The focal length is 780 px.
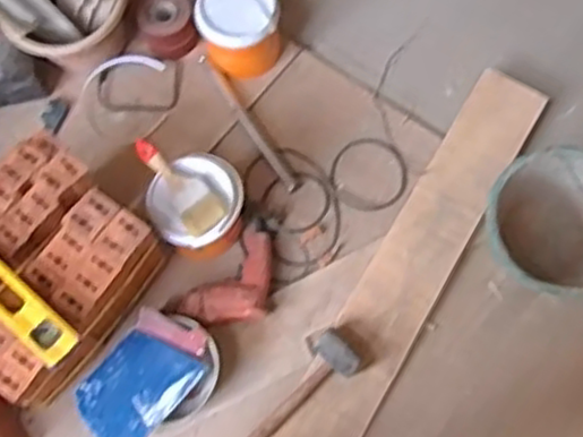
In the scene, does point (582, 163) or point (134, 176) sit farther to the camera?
point (134, 176)

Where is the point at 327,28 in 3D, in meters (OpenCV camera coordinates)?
(0.080, -0.417, 1.706)

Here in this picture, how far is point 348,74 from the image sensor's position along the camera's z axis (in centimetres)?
167.0

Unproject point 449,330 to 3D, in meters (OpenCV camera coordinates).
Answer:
(0.304, 0.214, 1.478)

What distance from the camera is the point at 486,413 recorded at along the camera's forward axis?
1.434 m

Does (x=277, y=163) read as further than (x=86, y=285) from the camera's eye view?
Yes

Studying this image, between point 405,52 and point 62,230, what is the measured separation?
0.840 meters

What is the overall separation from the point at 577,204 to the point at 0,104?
1.160 meters

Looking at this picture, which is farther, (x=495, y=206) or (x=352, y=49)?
(x=352, y=49)

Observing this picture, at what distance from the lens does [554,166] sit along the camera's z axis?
1.391 metres

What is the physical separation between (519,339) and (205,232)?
636 millimetres

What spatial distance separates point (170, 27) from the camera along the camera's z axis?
1.604 m

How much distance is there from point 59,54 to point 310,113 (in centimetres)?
51.3

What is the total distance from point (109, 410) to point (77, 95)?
664 millimetres

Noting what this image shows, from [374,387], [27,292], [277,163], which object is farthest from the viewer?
[277,163]

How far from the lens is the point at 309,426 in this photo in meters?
1.419

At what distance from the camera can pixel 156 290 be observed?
151.9 cm

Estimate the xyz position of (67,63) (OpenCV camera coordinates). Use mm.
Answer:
(-465, -321, 1644)

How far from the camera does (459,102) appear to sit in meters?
1.650

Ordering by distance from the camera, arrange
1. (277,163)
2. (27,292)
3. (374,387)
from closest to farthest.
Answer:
(27,292)
(374,387)
(277,163)

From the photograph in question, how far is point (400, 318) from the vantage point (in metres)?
1.473

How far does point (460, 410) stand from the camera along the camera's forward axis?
56.58 inches

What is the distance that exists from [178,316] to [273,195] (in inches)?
12.22
